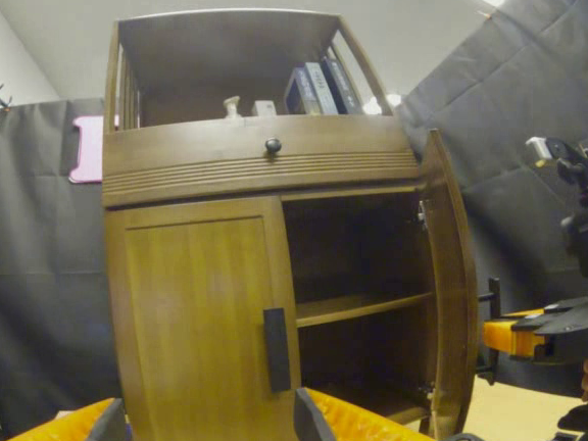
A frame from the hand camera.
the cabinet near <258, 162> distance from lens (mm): 570
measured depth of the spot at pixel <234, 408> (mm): 471
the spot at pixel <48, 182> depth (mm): 979
